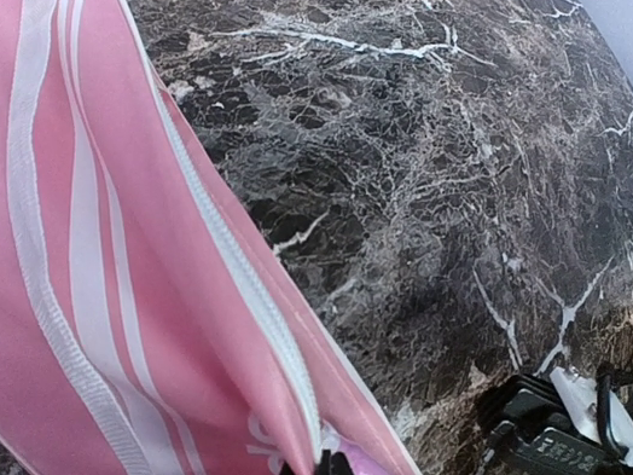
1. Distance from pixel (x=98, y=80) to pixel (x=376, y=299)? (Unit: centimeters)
Approximately 16.5 cm.
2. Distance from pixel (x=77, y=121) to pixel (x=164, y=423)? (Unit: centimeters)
Approximately 12.6 cm.
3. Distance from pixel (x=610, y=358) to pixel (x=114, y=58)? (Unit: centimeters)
Approximately 38.8 cm.
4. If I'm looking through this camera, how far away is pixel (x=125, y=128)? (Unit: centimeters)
The depth is 14.9 cm.
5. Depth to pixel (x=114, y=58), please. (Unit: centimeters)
Pixel (x=114, y=58) sits about 15.3 cm away.
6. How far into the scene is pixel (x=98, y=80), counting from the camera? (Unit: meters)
Pixel (x=98, y=80) sits about 0.150 m away.
